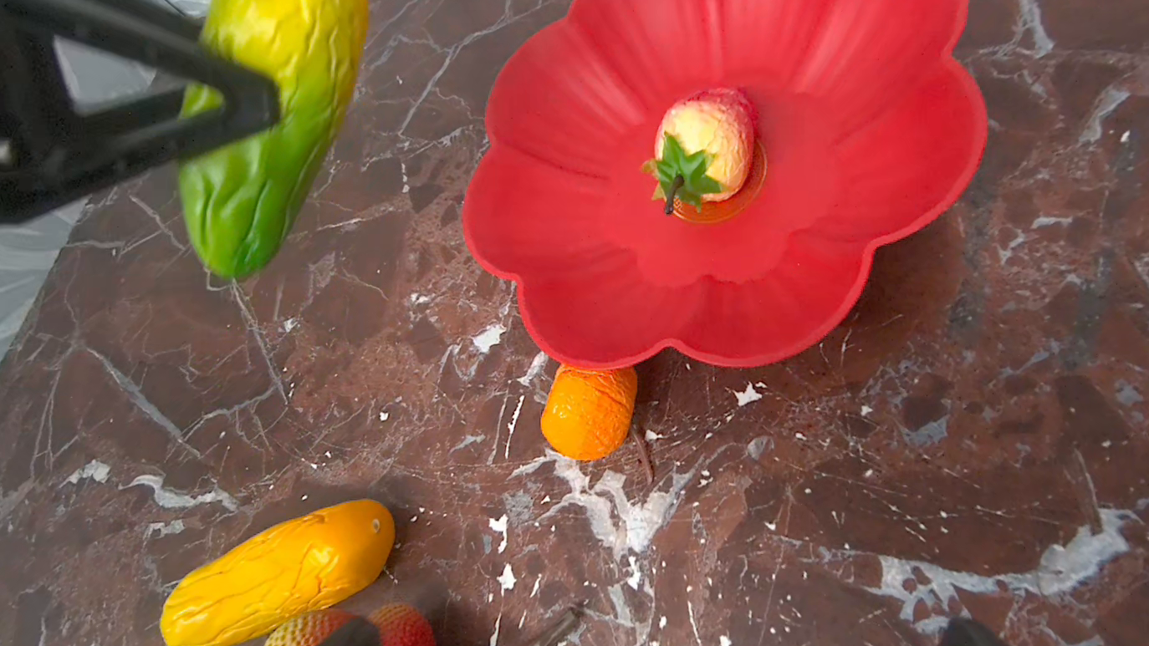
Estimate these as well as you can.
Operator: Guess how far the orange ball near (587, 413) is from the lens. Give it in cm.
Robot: 24.3 cm
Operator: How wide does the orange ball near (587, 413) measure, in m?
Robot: 0.038 m
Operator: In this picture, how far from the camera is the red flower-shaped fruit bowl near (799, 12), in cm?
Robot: 30.9 cm
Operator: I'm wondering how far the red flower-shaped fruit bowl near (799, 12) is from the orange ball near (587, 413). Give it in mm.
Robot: 232 mm
